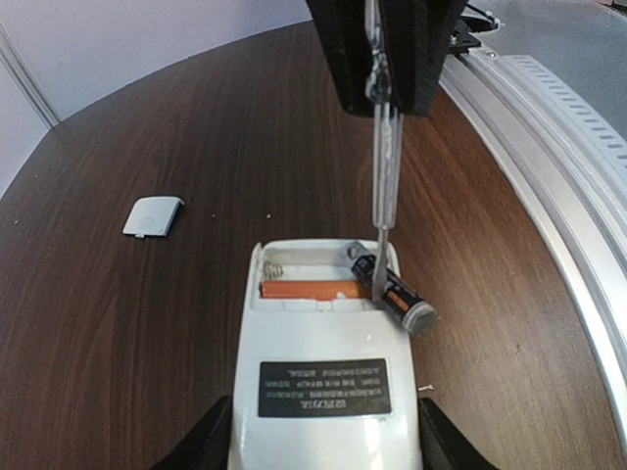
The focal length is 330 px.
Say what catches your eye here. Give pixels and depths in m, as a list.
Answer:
- orange-red battery (312, 290): 0.113 m
- screwdriver (384, 187): 0.088 m
- counter (197, 128): 0.303 m
- dark battery (404, 305): 0.093 m

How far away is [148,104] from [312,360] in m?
0.45

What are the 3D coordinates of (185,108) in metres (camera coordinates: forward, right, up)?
(0.344, -0.160, 0.160)

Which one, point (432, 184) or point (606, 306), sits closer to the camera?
point (606, 306)

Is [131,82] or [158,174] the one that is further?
[131,82]

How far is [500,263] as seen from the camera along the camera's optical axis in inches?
6.02

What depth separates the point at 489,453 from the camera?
104 mm

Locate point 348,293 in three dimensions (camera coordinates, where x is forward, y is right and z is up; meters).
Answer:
(0.111, 0.009, -0.017)

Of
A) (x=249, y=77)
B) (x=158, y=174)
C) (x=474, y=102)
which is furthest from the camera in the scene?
(x=249, y=77)

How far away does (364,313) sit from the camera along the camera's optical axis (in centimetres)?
10.1

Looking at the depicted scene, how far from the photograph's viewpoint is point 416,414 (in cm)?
8.1

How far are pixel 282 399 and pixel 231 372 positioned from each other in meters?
0.08

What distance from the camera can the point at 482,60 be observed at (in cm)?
27.7

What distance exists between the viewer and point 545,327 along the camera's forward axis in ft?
0.42

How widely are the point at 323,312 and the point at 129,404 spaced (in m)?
0.13

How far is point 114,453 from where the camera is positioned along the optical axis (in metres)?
0.13

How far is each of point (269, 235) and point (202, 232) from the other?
5.1 centimetres

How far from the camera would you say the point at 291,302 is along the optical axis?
10.7 centimetres
